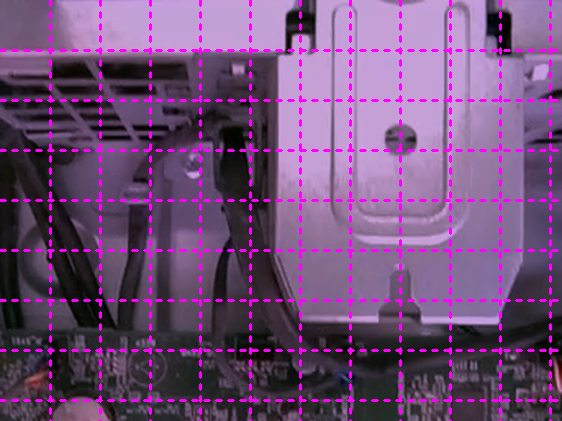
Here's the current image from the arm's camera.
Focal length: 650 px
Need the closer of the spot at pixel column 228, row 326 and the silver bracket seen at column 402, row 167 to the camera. The silver bracket seen at column 402, row 167.
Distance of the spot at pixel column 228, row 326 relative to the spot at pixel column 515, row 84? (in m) 0.120 m.
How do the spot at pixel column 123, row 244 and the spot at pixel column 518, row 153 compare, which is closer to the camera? The spot at pixel column 518, row 153.
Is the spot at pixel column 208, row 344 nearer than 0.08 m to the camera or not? Nope.
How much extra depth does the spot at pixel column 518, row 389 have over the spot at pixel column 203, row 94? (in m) 0.052 m.
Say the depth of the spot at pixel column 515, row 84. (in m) 0.136 m.
